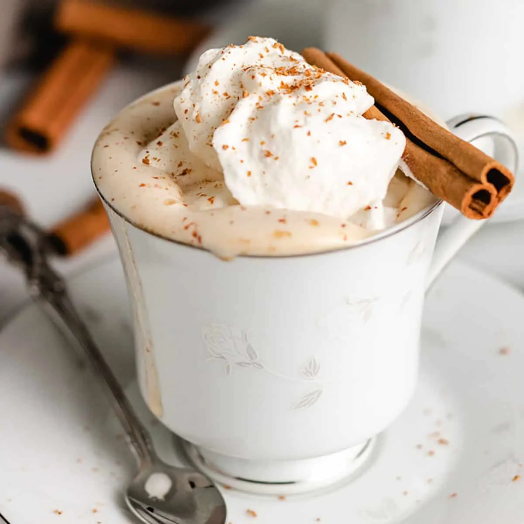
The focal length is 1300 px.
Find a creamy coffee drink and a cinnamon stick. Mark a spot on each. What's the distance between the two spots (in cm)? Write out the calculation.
Creamy coffee drink: pixel (257, 157), depth ≈ 27.7 cm
Cinnamon stick: pixel (431, 162), depth ≈ 28.4 cm
Gap in the image plane ≈ 3.8 cm
Depth gap = 28.4 - 27.7 = 0.7 cm
Total distance = √(gap in the image plane² + depth gap²) = √(3.8² + 0.7²) = 3.9 cm
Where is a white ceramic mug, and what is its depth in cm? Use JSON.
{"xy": [284, 342], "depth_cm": 28.9}
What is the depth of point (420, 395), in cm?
34.9
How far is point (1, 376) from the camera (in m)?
0.343
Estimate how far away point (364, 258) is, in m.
0.278
